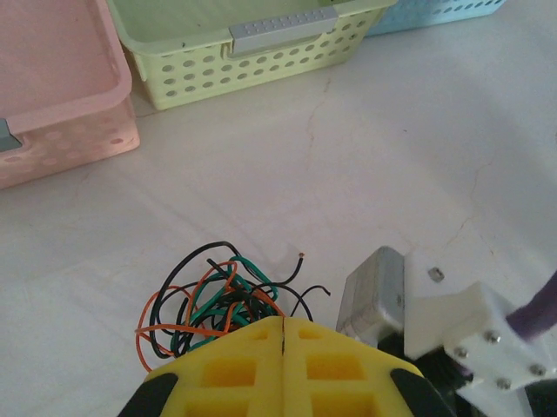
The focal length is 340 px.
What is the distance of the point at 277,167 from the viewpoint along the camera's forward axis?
0.285 meters

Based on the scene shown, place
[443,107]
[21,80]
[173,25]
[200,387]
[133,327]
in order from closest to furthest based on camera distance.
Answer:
[200,387] < [133,327] < [21,80] < [173,25] < [443,107]

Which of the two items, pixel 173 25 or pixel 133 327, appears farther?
pixel 173 25

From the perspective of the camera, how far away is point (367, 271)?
132 millimetres

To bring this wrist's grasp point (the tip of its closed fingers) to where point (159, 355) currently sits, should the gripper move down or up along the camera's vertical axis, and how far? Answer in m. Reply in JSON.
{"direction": "down", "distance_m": 0.061}

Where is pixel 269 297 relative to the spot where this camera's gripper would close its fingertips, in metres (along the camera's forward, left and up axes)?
(0.145, 0.008, -0.028)

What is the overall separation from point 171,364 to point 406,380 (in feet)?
0.148

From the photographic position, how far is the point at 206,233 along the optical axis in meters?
0.257

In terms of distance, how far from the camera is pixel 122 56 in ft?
0.633

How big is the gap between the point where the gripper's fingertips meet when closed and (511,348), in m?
0.068

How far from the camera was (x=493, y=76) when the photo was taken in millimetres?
368

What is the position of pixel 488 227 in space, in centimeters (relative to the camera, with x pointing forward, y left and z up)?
(30.9, -19.1, -1.7)

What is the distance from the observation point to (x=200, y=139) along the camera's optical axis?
0.915 ft

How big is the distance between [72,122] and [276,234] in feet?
0.507

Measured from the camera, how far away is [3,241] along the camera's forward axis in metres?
0.228

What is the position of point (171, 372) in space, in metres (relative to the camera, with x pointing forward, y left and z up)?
(0.065, 0.021, -0.032)

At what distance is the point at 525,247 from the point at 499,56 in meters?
0.220

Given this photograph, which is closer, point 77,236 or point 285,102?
point 77,236

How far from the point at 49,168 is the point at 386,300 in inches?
9.31

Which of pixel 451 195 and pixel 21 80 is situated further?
pixel 451 195

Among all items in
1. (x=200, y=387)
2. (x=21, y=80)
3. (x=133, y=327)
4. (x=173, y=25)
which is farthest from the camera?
(x=173, y=25)

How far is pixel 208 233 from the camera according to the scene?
25.7 centimetres

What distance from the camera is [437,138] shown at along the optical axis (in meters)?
0.328

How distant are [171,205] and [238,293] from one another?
0.085 metres

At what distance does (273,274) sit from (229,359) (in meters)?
0.187

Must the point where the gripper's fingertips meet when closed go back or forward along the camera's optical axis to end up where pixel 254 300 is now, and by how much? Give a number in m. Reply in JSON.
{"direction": "forward", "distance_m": 0.135}

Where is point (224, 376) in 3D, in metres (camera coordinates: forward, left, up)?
(0.074, 0.012, -0.037)
